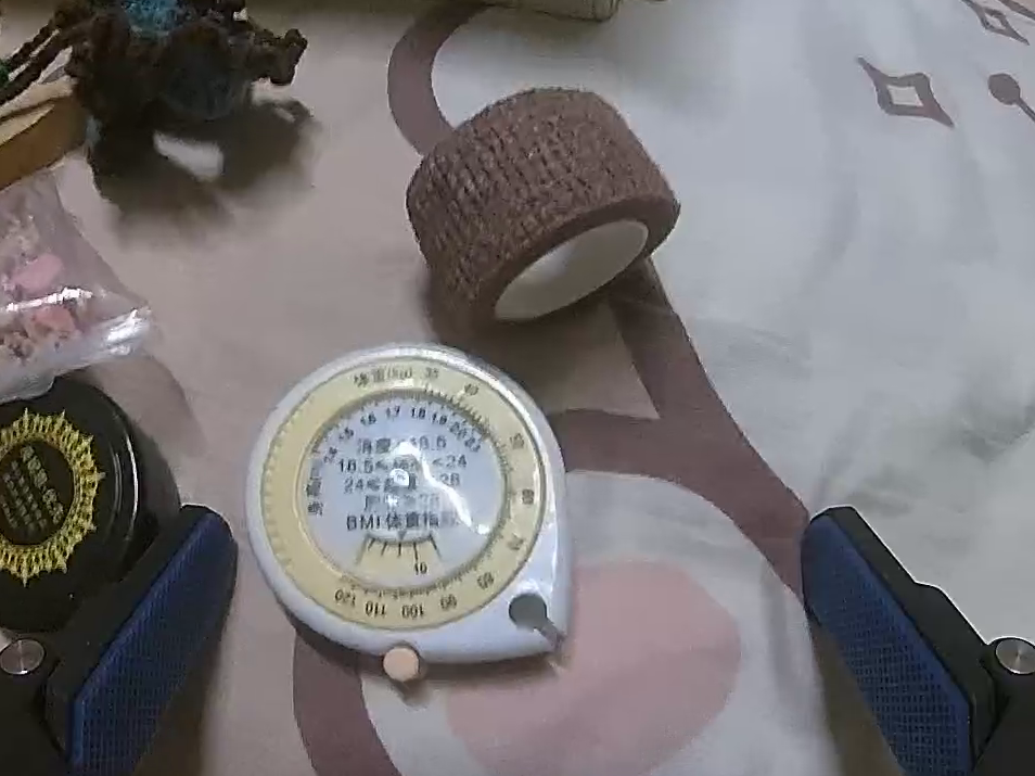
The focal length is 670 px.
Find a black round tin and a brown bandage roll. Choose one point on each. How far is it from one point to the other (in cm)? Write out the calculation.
Black round tin: pixel (55, 492), depth ≈ 9.2 cm
Brown bandage roll: pixel (544, 198), depth ≈ 9.8 cm
Gap in the image plane ≈ 9.6 cm
Depth gap = 9.8 - 9.2 = 0.6 cm
Distance = sqrt(gap in the image plane^2 + depth gap^2) = sqrt(9.6^2 + 0.6^2) = 9.6 cm
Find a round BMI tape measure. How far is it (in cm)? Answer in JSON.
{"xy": [405, 486], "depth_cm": 9.9}
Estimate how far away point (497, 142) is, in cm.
10.1
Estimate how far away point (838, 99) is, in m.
0.167
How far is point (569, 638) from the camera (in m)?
0.100
